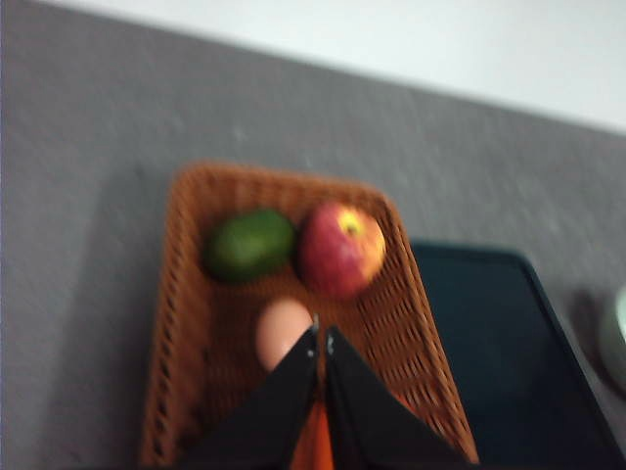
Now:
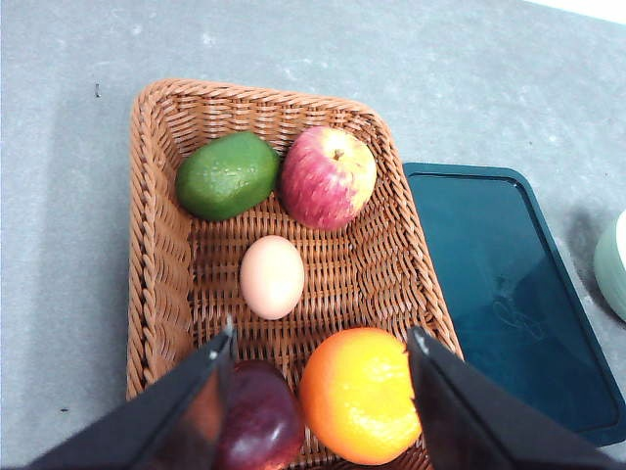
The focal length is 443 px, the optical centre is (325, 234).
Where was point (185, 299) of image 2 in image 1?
[202, 355]
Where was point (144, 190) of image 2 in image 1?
[176, 253]
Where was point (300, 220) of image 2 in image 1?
[314, 288]
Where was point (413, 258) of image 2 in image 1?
[419, 327]
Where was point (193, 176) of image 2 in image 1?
[218, 244]
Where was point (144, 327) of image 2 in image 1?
[164, 376]
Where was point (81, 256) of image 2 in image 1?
[110, 313]
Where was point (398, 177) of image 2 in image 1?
[405, 252]
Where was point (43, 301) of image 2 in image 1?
[71, 353]
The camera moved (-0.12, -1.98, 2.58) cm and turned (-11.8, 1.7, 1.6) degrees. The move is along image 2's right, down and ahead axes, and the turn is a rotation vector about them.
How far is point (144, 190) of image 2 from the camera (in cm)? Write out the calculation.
Match in image 1: (176, 253)
Lens distortion: small
With the camera's turn undone = (176, 253) rotated by (11.8, -1.7, -1.6) degrees = (159, 165)
Shift in y = 165 − 190 = -25 px
Pixels from centre = 165 − 234 = -69 px
Depth = (focal length × move down − pixels from centre × move ahead) ÷ shift = (443 × (-1.98) − (-69) × 2.58) ÷ (-25) = (-877.14 − (-178.02)) ÷ (-25) = -699.12 ÷ (-25) = 28.0 cm
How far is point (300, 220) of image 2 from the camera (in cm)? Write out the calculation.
Match in image 1: (314, 288)
Lens distortion: small
With the camera's turn undone = (314, 288) rotated by (11.8, -1.7, -1.6) degrees = (301, 197)
Shift in y = 197 − 220 = -23 px
Pixels from centre = 197 − 234 = -37 px
Depth = (focal length × move down − pixels from centre × move ahead) ÷ shift = (443 × (-1.98) − (-37) × 2.58) ÷ (-23) = (-877.14 − (-95.46)) ÷ (-23) = -781.68 ÷ (-23) = 34.0 cm
